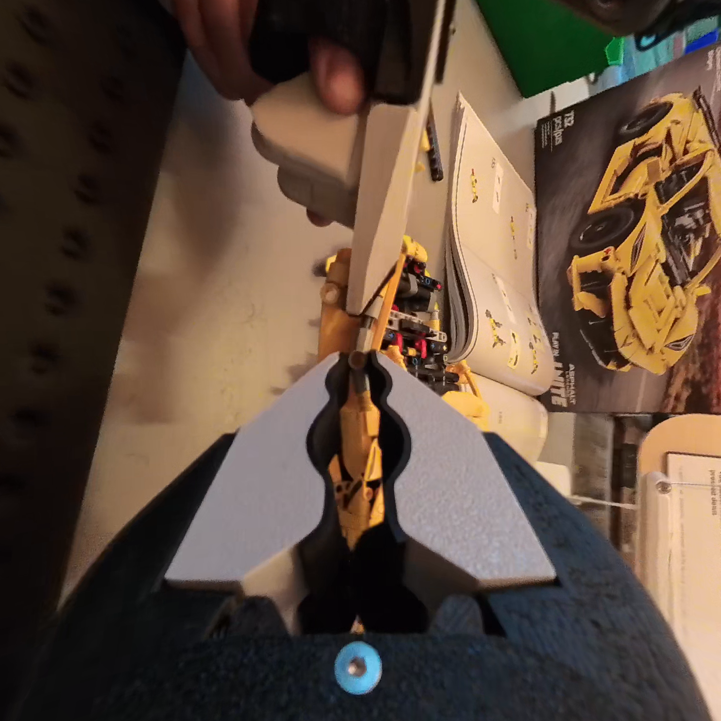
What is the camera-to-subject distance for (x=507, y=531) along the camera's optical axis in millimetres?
68

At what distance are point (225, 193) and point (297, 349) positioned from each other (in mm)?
89

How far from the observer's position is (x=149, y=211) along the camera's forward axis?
174 millimetres

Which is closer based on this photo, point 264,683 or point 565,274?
point 264,683

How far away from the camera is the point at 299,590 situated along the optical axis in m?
0.068

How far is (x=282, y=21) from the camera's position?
127mm

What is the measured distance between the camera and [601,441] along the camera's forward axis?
3.211 meters

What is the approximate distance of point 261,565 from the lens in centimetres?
6.3

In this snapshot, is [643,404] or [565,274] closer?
[643,404]

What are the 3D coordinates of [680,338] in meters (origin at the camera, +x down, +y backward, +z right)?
(-0.021, -0.414, 0.338)

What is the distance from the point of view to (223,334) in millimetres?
203

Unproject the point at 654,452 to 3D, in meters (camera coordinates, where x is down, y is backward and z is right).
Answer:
(0.094, -0.382, 0.295)

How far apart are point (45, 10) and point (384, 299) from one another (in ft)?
0.485

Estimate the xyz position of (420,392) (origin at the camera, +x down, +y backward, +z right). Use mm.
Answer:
(10, -110, 17)

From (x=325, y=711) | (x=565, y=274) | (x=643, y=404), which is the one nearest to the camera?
(x=325, y=711)

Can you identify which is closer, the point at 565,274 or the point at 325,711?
the point at 325,711

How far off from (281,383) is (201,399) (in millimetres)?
47

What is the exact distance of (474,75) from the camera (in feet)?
1.414

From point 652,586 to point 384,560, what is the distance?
0.397 meters

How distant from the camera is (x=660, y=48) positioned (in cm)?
308.8

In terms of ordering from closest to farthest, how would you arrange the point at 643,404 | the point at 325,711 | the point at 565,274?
the point at 325,711, the point at 643,404, the point at 565,274

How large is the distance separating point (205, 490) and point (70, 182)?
0.431ft

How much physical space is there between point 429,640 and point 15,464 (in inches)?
5.60
